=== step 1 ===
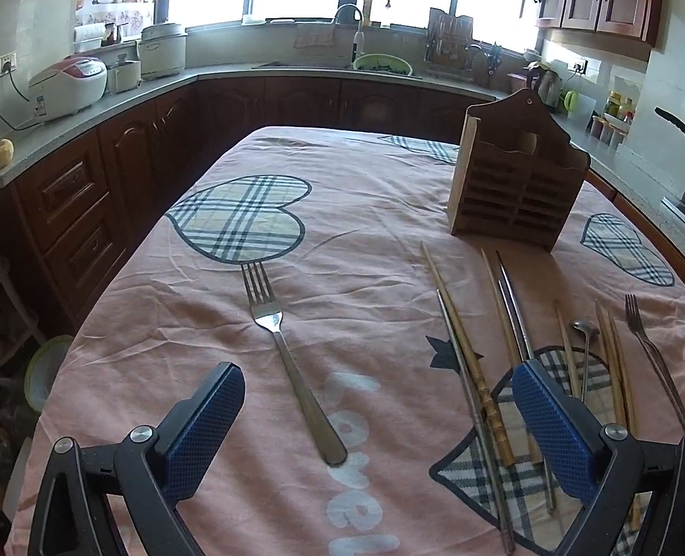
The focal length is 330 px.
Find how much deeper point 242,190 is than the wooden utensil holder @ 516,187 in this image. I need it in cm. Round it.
Around 10cm.
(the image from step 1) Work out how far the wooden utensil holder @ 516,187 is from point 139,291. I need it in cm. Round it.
Around 41cm.
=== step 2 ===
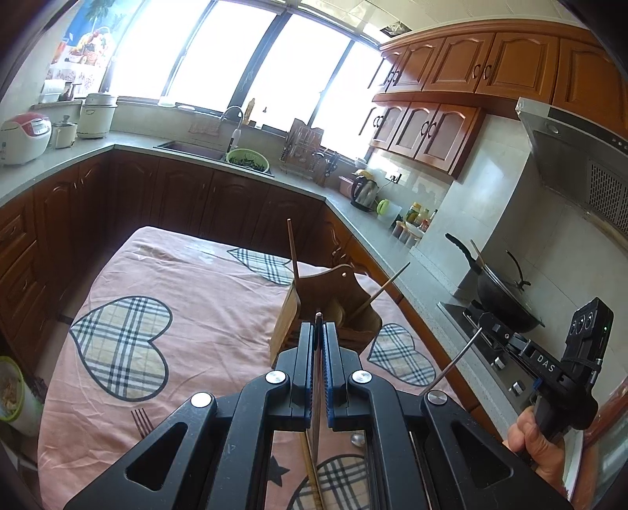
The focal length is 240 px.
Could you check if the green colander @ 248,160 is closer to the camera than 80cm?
Nope.
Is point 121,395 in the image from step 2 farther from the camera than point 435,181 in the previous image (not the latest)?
Nope.
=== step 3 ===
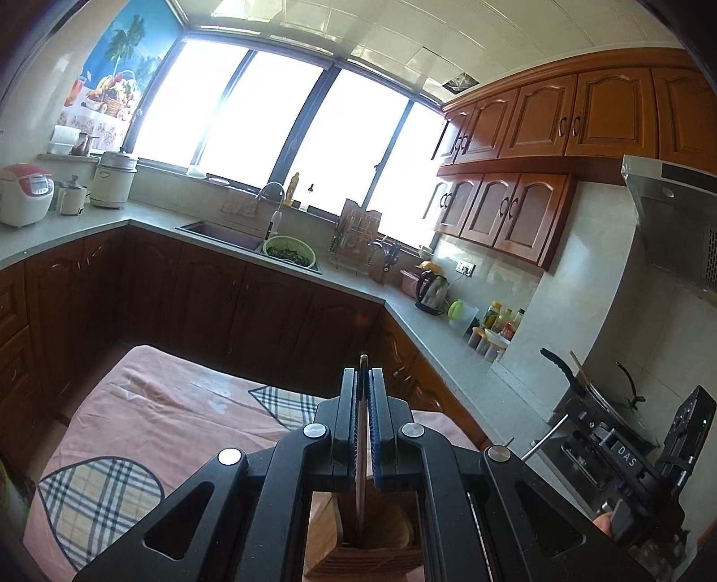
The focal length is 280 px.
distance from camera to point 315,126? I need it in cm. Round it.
Around 165cm.
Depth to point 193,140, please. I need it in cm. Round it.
Around 148cm.
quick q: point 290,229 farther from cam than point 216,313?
Yep.
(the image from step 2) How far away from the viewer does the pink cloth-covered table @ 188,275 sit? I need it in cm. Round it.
Around 50cm.
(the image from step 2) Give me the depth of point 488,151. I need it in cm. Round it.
Around 89cm.
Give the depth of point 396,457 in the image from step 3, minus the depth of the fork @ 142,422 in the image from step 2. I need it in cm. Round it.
-14cm.
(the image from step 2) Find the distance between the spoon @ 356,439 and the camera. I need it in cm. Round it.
Around 32cm.
